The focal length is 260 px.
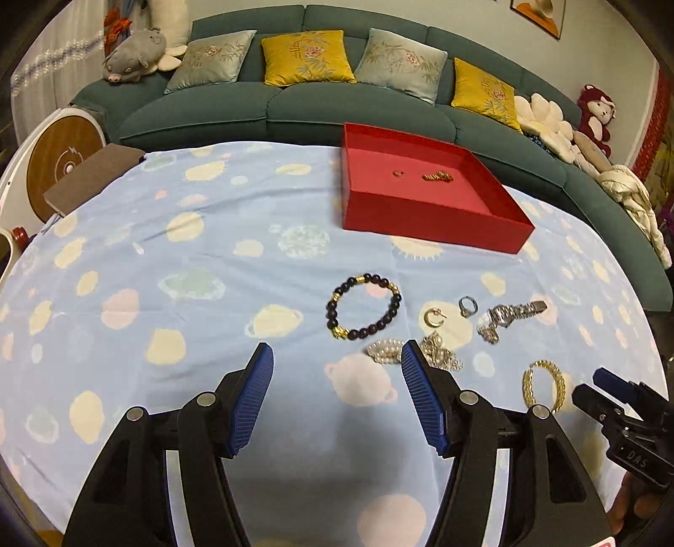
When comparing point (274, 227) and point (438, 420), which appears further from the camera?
point (274, 227)

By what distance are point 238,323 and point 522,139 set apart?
137.1cm

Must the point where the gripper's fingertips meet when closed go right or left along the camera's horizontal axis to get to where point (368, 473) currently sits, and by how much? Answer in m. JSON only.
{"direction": "right", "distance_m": 0.019}

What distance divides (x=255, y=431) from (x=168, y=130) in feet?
3.61

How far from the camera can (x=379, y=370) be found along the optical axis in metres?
0.18

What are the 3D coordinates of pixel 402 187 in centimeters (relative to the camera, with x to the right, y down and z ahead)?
(9.3, -13.8, 35.3)

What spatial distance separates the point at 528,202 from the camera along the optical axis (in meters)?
0.42

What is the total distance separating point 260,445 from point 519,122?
5.426ft

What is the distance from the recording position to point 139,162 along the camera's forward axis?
13.93 inches

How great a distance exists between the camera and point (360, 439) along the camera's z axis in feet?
0.48

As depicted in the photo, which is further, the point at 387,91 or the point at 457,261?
the point at 387,91

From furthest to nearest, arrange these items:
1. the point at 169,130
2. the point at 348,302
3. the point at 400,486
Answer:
the point at 169,130, the point at 348,302, the point at 400,486

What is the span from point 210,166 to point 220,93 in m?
0.77

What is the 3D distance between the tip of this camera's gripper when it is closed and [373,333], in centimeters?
7.3

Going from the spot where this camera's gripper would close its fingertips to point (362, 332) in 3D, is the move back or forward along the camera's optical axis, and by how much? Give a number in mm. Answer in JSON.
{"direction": "forward", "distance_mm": 66}

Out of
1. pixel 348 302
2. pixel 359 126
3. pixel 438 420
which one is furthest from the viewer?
pixel 359 126

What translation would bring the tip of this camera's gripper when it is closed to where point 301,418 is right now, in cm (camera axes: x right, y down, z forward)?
(-2.4, 5.3, 2.1)

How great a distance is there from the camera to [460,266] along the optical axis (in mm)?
260

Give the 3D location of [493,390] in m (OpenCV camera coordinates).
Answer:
(0.128, 0.088, 0.175)

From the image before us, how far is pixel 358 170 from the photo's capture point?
0.37 metres

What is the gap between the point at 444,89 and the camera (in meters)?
1.01

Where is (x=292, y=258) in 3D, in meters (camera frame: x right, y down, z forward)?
(-0.042, -0.023, 0.240)

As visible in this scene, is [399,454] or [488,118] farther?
[488,118]

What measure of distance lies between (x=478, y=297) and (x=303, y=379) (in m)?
0.18

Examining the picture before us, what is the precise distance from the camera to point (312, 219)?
10.97 inches

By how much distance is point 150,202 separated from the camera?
0.27 metres

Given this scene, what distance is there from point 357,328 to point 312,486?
0.401ft
